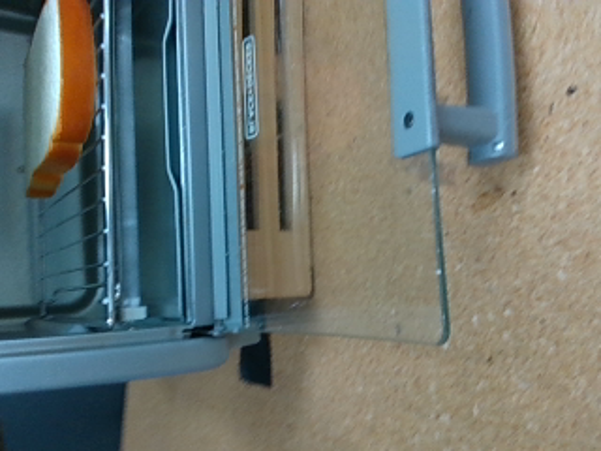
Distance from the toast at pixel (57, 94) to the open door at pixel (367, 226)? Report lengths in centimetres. Approximately 19.2 centimetres.
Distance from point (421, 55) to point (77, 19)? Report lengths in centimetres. Approximately 21.6 centimetres.
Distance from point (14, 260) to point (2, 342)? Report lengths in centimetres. Approximately 22.8 centimetres.
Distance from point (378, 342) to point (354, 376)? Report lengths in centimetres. Approximately 3.4 centimetres.
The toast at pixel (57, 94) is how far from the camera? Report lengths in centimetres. 32.7 centimetres or so.
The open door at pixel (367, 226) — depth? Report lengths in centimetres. Approximately 33.9 centimetres.
